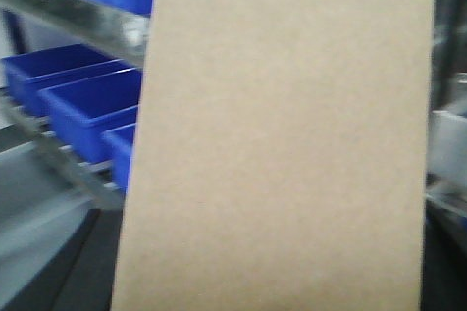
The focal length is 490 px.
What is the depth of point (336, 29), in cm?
8.5
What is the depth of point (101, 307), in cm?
7.6
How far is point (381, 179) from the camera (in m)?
0.083
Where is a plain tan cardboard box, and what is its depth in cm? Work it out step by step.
Location: (271, 244)
Endpoints: (140, 116), (424, 129)
Apparent size = √((424 − 140)² + (129 − 116)²) = 284 px
Physical size ≈ 5.0 cm
Distance = focal length × physical size ÷ apparent size = 490 × 5.0 ÷ 284 = 8.6 cm
